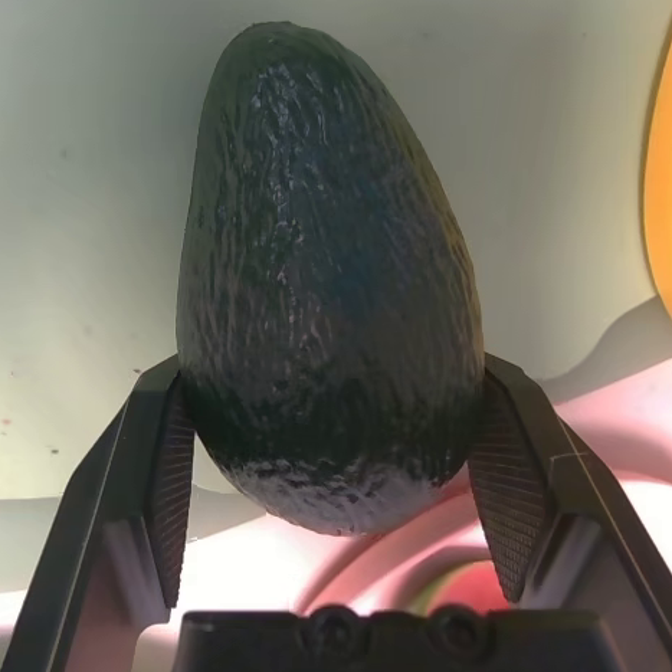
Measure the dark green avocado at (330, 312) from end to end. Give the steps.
Real size ≈ 8.7 cm
Opposite edges: (330, 38), (330, 533)
Size in pixels = 533 − 38 = 495 px
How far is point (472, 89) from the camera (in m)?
0.131
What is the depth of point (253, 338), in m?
0.091
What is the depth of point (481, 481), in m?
0.108
